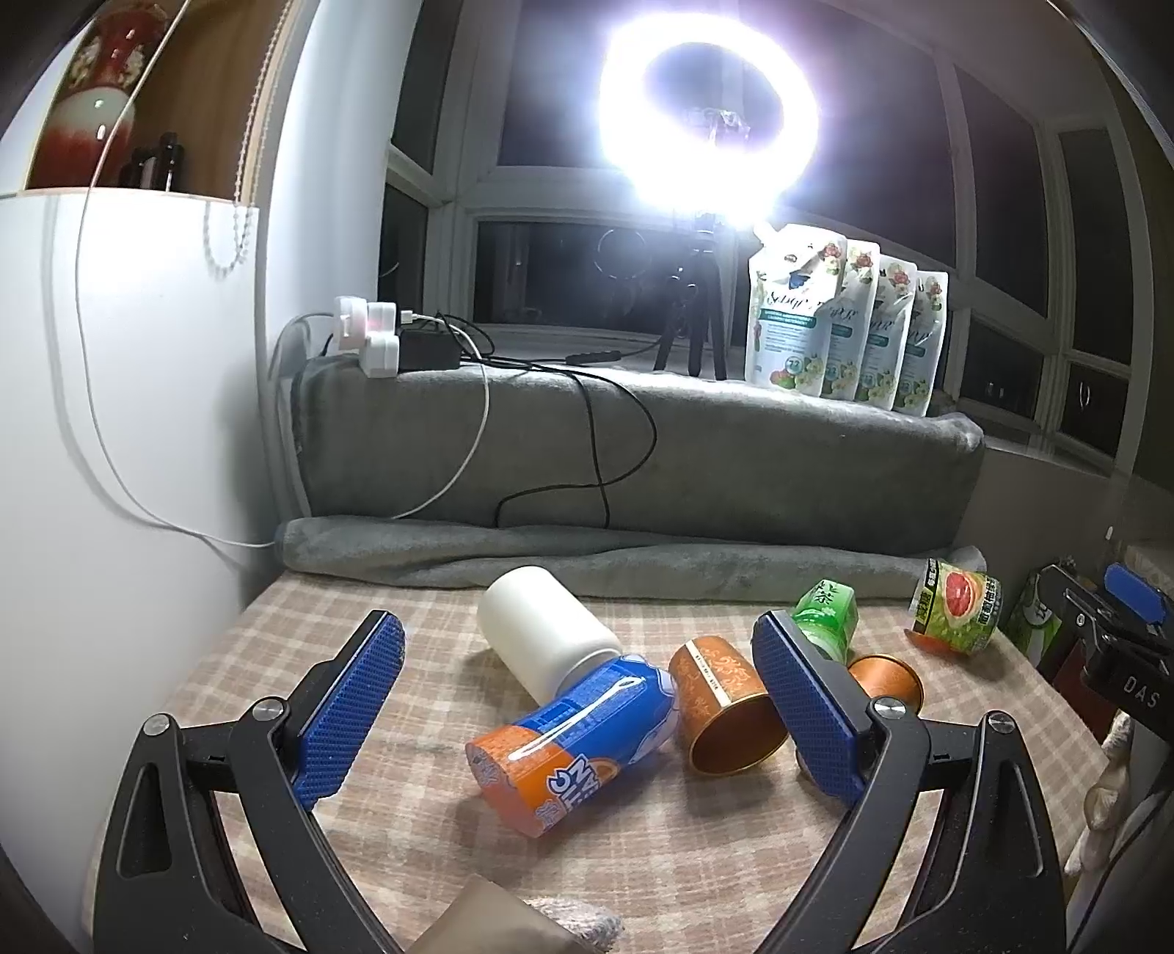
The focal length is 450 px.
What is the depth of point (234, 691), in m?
0.247
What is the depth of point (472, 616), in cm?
37.9
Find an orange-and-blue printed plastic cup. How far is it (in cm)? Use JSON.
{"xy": [540, 766], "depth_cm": 19.0}
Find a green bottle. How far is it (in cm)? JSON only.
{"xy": [825, 614], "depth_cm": 31.3}
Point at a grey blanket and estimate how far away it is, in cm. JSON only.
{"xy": [625, 564], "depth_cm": 41.6}
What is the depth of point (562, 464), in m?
0.425
